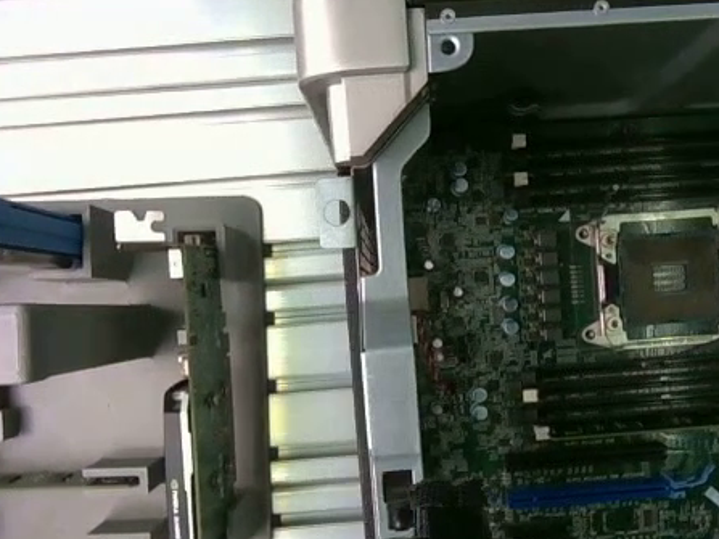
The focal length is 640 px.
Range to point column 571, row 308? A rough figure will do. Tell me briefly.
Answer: The camera is 344 mm from point column 571, row 308.
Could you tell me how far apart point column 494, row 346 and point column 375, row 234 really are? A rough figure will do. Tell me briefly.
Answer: About 154 mm apart.
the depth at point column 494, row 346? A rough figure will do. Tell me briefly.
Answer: 346 mm.
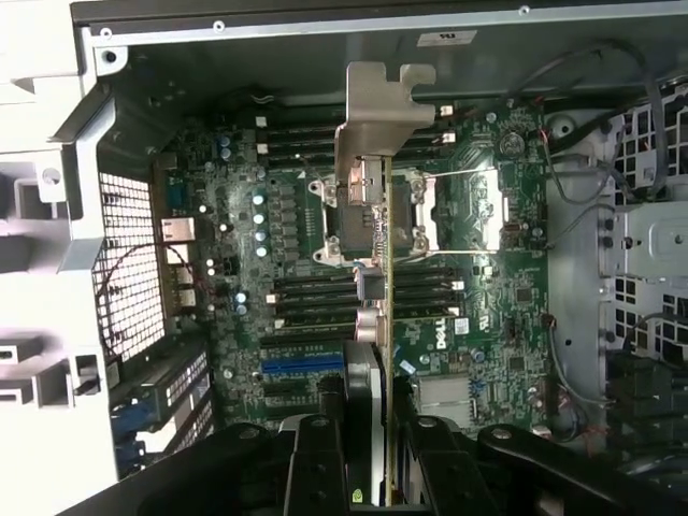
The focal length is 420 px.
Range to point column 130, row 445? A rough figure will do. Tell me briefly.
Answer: The camera is 237 mm from point column 130, row 445.
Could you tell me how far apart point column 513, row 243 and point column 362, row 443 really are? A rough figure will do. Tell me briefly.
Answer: About 262 mm apart.
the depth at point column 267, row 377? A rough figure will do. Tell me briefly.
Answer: 354 mm.
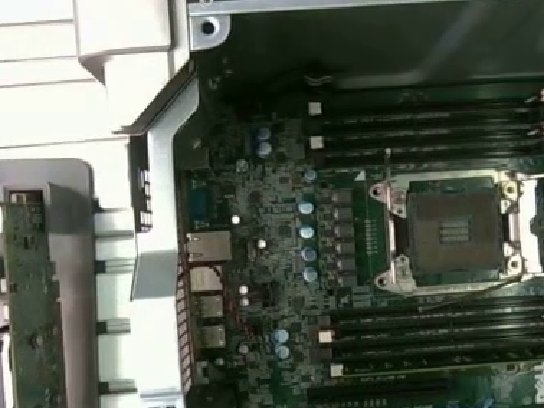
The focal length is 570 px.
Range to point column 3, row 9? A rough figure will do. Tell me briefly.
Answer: The camera is 384 mm from point column 3, row 9.
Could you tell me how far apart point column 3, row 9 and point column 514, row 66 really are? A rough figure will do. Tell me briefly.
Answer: About 323 mm apart.
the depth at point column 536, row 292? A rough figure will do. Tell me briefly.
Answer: 346 mm.
